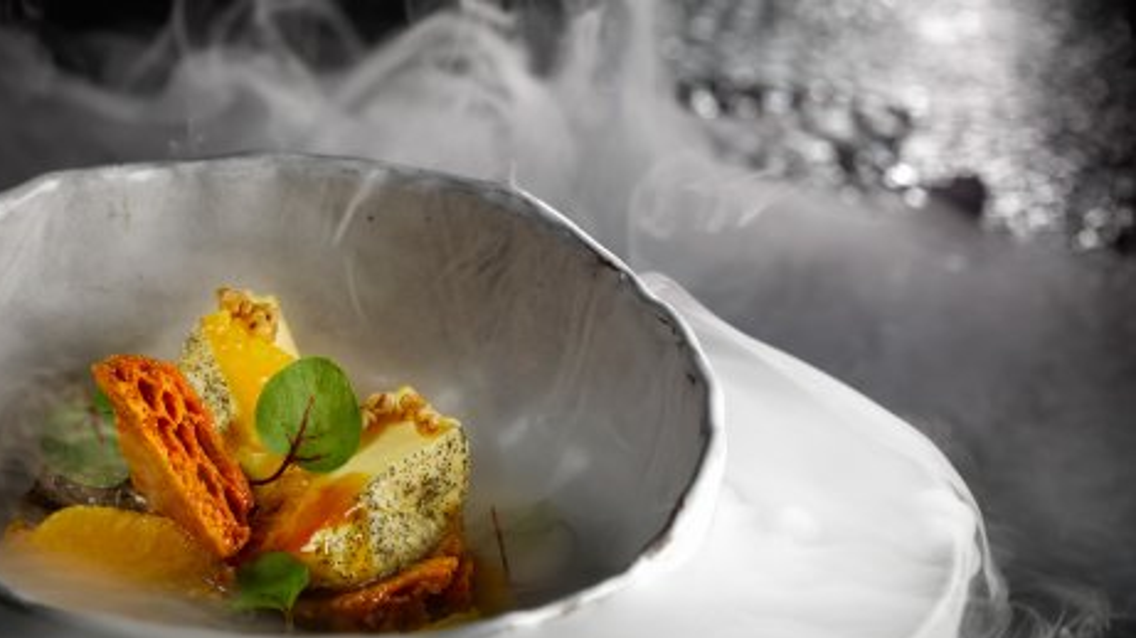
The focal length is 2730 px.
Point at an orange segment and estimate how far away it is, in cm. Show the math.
Position in the image: (121, 550)
Opposite edges: (8, 530), (225, 570)
Size in the image = √((225 − 8)² + (570 − 530)²) = 221 px
Real size ≈ 4.5 cm
Depth = focal length × real size / size in the image = 2730 × 4.5 / 221 = 55.6 cm
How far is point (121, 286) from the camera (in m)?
0.66
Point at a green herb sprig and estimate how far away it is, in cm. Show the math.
Position in the image: (309, 417)
Opposite edges: (304, 466), (316, 358)
Size in the image = √((316 − 304)² + (466 − 358)²) = 109 px
Real size ≈ 2.4 cm
Depth = focal length × real size / size in the image = 2730 × 2.4 / 109 = 60.1 cm
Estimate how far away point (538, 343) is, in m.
0.65
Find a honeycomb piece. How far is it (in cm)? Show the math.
Position in the image: (176, 452)
Opposite edges: (117, 355), (237, 550)
Size in the image = √((237 − 117)² + (550 − 355)²) = 229 px
Real size ≈ 4.9 cm
Depth = focal length × real size / size in the image = 2730 × 4.9 / 229 = 58.4 cm
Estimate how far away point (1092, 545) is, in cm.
71.6
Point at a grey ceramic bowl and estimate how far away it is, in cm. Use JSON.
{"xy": [351, 296], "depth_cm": 67.3}
